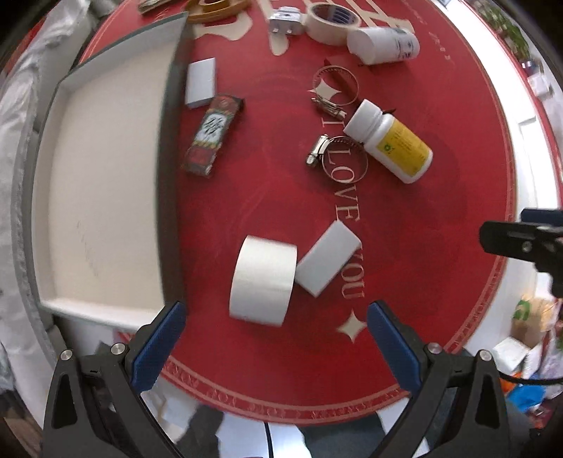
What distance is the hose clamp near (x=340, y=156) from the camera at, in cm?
Depth: 15.3 cm.
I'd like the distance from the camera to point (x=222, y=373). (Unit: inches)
Roughly 6.5 in from the viewpoint.
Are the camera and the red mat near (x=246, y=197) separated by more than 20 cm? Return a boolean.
False
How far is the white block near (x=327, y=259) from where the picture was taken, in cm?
The camera is 15.0 cm from the white block near (x=327, y=259).
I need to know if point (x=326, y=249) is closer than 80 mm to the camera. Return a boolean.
False
